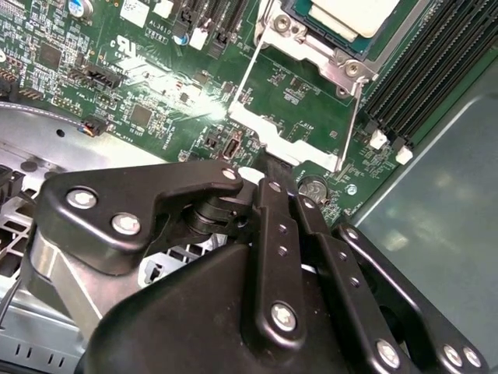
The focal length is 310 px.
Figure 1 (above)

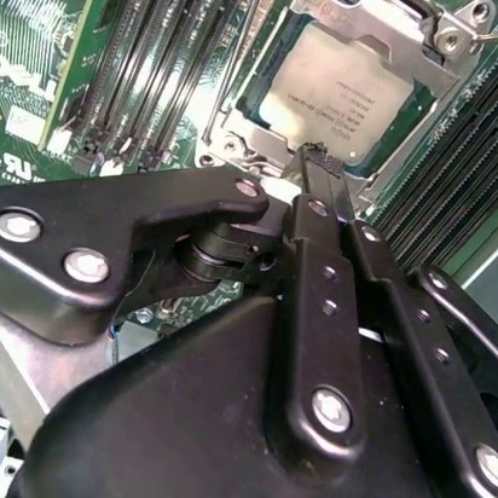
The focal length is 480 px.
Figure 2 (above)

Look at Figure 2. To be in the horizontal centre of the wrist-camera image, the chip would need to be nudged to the left.
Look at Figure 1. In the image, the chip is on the left.
